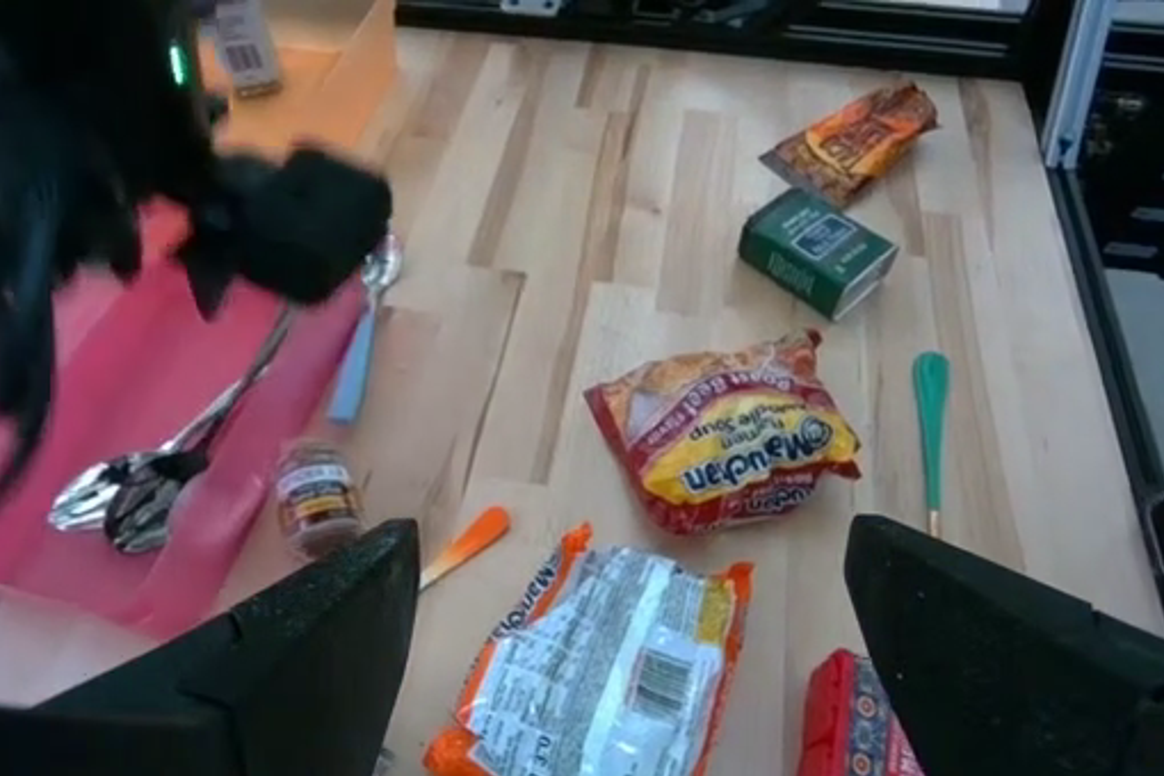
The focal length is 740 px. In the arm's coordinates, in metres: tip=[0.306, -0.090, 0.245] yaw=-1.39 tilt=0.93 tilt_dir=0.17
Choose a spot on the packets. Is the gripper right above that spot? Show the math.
Packets: pixel (596, 683)
Where the gripper would land: (592, 770)
Error right in the image ≈ 0.002 m
Error up in the image ≈ 0.033 m
Image right, in the arm's axes = (cos(yaw), sin(yaw)) = (cos(-1.39), sin(-1.39)) = (0.180, -0.984)
Image up, in the arm's axes = (-sin(yaw), cos(yaw)) = (0.984, 0.180)
Move = error right × image right + error up × image up = 0.002 × (0.180, -0.984) + 0.033 × (0.984, 0.180) = (0.033, 0.004) m
New position = tip + move = (0.306, -0.090) + (0.033, 0.004) = (0.339, -0.086) m
Distance to move = √(0.033² + 0.004²) = 0.033 m
Lined up (within 0.02 m)? 0.033 ≥ 0.02, so no
